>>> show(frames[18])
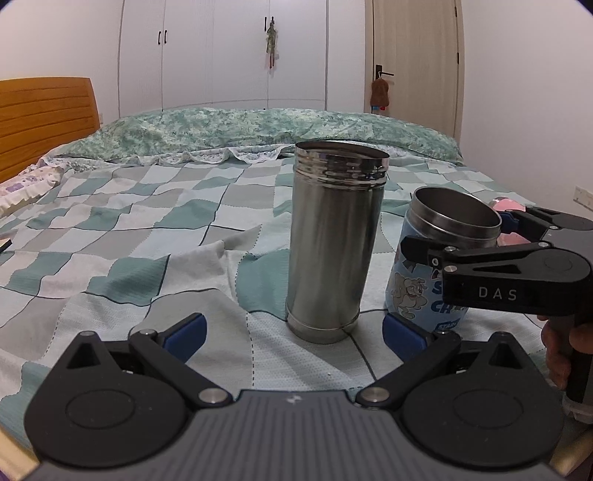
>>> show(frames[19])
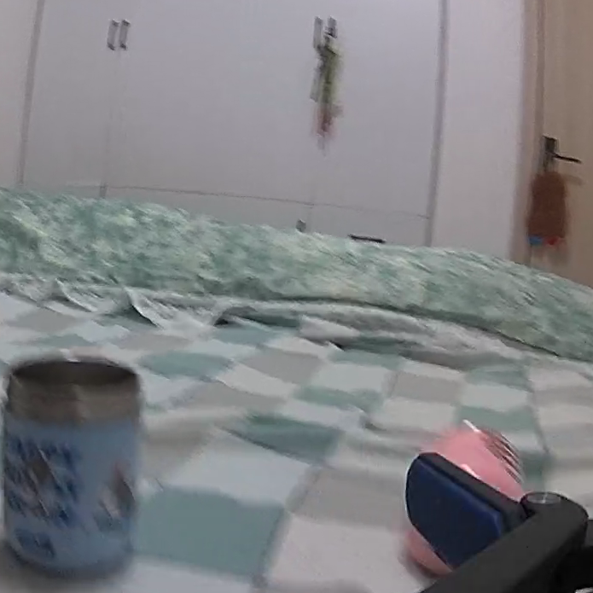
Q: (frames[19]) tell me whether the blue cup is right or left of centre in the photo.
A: left
